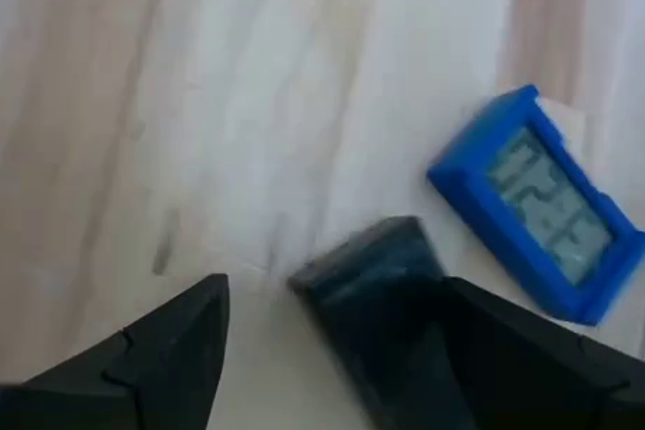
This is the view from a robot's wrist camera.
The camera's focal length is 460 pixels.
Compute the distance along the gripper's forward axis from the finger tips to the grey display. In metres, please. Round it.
0.02

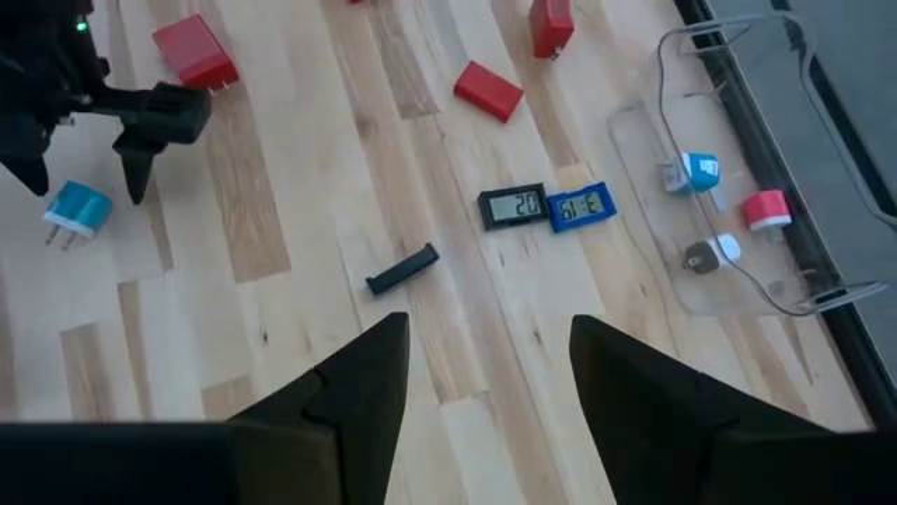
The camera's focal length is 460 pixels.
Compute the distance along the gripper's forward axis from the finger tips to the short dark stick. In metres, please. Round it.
0.25

